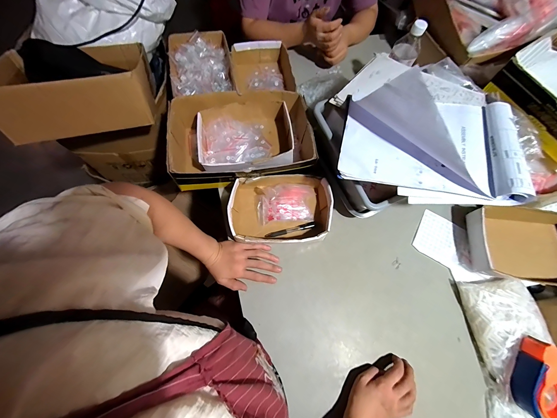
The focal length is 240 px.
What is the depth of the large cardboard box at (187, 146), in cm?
63.1
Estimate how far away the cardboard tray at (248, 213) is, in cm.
59.1
